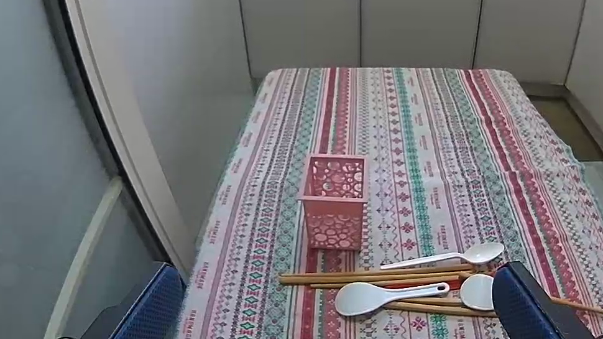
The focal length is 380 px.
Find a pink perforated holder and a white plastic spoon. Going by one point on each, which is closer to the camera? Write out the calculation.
Pink perforated holder: at (335, 181), depth ~ 49.3 cm
White plastic spoon: at (476, 288), depth ~ 42.3 cm
Compare the depths: 42.3 < 49.3
Closer to the camera: white plastic spoon
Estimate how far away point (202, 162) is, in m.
0.947
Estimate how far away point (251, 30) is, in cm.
124.8
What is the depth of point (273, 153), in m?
0.647
